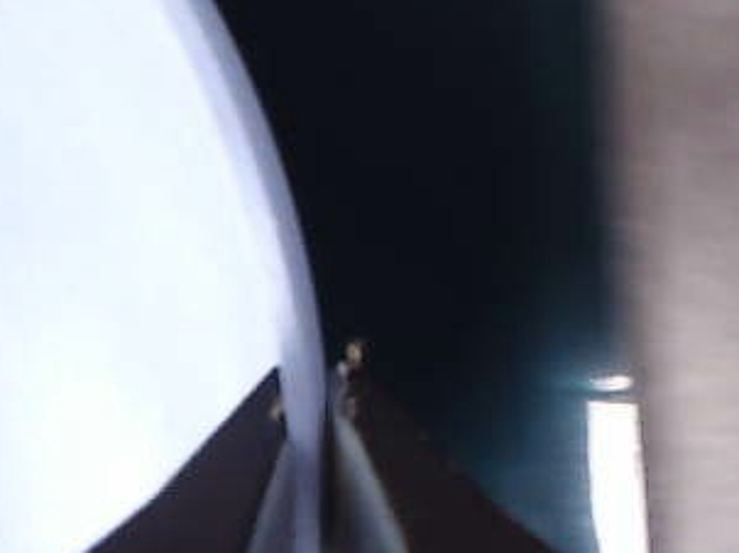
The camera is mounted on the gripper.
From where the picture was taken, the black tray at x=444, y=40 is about 154 mm away.
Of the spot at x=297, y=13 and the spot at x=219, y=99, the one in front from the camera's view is the spot at x=219, y=99.
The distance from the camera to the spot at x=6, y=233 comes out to 173 mm.
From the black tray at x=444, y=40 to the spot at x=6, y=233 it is 76 mm.
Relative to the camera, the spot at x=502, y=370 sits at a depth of 161 mm.
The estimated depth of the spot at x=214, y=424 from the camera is 154 mm.
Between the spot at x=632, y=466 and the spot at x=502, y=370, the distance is 21 mm.
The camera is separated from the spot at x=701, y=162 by 148 mm.
